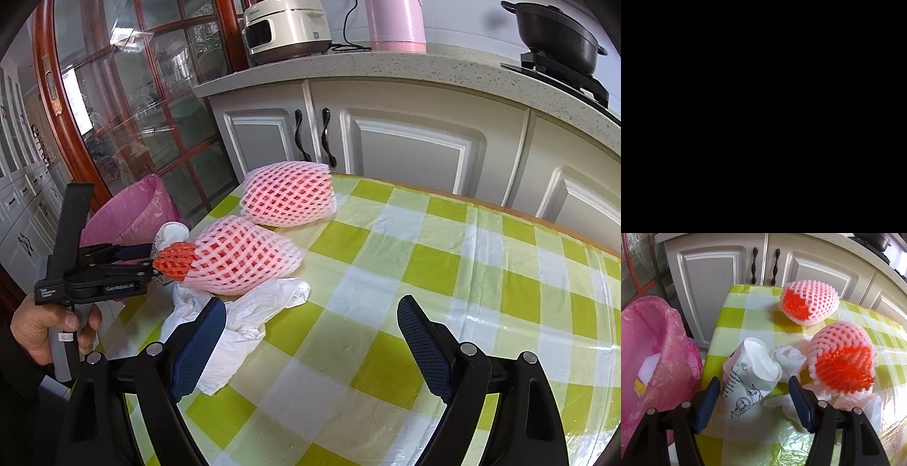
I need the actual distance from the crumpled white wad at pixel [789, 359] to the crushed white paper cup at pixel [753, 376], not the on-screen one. Roughly 1.9 in
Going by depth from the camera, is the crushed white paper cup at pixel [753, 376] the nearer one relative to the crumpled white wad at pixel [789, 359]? Yes
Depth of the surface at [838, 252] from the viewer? Roughly 10.1 in
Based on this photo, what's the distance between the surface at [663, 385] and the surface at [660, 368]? Roughly 0.6 in
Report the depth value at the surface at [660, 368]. Roughly 3.3 in
